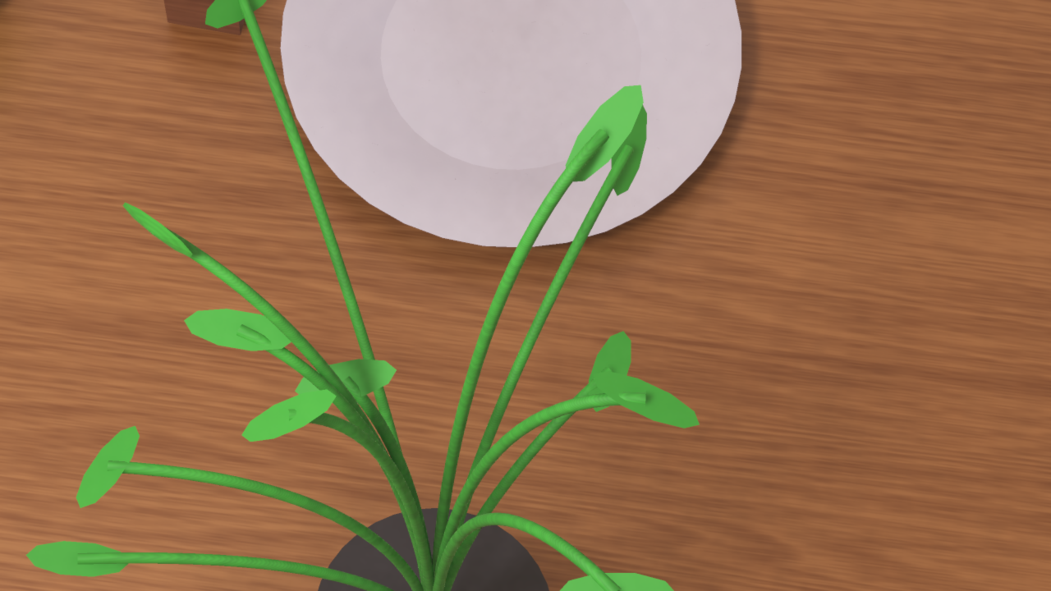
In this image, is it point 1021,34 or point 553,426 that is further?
point 1021,34

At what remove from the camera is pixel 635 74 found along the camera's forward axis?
47.64 inches

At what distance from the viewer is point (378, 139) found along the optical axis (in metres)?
1.185

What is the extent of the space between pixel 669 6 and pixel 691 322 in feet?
0.495

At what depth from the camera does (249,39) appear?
1216 millimetres

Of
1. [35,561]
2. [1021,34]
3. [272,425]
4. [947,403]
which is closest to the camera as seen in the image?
[272,425]

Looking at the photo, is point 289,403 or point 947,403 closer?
point 289,403

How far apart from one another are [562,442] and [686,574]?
76mm

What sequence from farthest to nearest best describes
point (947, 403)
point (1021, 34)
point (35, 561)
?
point (1021, 34)
point (947, 403)
point (35, 561)

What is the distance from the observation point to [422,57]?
3.972 ft

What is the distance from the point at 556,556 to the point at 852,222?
203 millimetres

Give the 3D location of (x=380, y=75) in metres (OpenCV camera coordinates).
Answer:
(-0.064, -0.098, 1.206)

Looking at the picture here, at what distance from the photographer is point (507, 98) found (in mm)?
1203

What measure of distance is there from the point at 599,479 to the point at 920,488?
134 mm

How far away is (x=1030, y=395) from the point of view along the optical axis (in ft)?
3.790

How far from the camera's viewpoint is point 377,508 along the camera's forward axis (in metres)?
1.125

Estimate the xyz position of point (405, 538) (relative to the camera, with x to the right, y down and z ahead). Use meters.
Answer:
(-0.046, 0.092, 1.033)

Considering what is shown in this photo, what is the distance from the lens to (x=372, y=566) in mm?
1028

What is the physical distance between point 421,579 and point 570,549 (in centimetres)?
17.4

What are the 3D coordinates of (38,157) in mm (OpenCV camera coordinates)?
(-213, -61, 1188)

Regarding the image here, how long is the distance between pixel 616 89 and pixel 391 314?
14.7 cm

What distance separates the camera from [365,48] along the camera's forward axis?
120.8cm

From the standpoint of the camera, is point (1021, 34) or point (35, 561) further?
point (1021, 34)
